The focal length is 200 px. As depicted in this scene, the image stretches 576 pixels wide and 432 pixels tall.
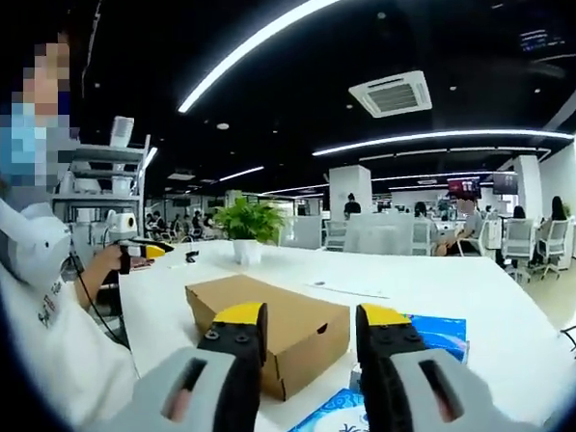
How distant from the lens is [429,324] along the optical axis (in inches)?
8.74

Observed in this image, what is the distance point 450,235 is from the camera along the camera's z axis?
2.242 metres

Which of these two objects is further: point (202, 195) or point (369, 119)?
point (202, 195)

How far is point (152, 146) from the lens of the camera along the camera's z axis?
3634 millimetres

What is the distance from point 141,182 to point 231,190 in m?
4.112

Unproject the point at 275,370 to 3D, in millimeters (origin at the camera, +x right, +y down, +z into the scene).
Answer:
(-18, 174, 180)

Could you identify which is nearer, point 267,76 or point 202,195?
point 267,76

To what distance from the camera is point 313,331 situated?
0.225m

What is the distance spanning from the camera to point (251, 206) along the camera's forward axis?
39.05 inches

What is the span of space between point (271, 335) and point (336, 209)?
238.91 inches

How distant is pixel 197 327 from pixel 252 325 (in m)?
0.387

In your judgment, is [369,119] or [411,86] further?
[369,119]

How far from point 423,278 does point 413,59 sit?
2.384 m

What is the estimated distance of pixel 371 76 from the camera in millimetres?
1949

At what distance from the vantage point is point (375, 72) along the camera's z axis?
6.128ft

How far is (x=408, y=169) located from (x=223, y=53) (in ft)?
18.179

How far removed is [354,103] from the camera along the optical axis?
263.2cm

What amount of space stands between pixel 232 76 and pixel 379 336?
9.293 ft

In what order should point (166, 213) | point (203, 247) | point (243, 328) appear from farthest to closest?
point (166, 213) > point (203, 247) > point (243, 328)

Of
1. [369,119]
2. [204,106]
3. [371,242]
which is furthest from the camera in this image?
[369,119]

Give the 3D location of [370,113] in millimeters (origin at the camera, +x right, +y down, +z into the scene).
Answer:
(1214, -1544, 2577)

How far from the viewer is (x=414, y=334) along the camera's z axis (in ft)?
0.207

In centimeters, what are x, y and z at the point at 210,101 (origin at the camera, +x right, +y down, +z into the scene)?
(-121.0, -172.5, 258.6)
